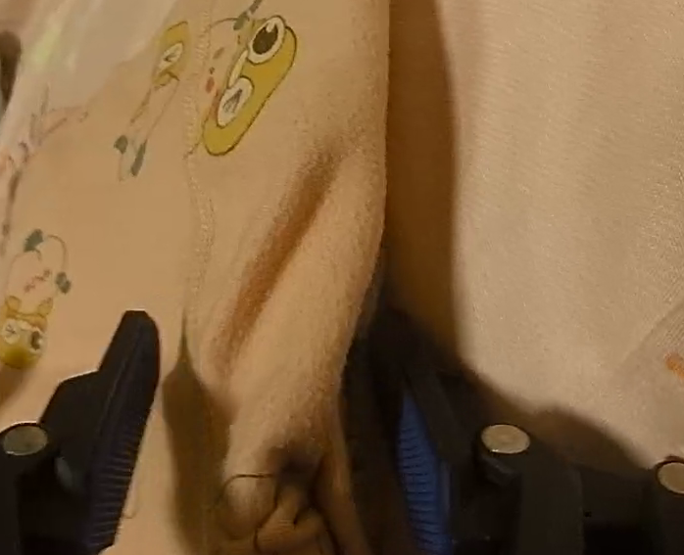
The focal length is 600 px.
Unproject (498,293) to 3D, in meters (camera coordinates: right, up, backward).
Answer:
(0.026, -0.003, -0.098)

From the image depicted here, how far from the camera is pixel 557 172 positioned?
9.2cm

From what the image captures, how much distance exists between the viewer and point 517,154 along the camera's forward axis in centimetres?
9.9

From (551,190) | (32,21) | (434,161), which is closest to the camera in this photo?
(551,190)

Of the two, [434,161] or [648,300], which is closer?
[648,300]

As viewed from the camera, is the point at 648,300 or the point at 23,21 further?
the point at 23,21

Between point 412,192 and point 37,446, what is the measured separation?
3.20 inches

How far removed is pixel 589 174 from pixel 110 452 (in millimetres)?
83

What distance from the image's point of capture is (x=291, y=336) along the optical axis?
105 mm

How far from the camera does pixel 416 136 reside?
0.119m

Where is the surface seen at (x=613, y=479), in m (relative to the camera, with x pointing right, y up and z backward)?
(0.039, -0.030, -0.077)

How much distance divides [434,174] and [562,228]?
3.1cm

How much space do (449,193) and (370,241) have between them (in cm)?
1.7

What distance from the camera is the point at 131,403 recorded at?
0.096 meters

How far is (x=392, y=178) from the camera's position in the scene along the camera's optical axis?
122 millimetres

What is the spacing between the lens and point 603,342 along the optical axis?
8.2 cm

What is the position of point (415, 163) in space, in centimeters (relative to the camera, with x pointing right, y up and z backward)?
(1.5, 2.2, -11.8)

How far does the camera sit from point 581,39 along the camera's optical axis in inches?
3.57

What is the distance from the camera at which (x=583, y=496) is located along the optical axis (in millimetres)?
75

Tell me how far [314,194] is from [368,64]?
0.029m

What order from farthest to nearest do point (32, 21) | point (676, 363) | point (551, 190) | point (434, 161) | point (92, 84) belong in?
point (32, 21)
point (92, 84)
point (434, 161)
point (551, 190)
point (676, 363)

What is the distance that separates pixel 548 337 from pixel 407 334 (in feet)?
0.090

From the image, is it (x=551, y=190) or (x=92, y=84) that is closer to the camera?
(x=551, y=190)
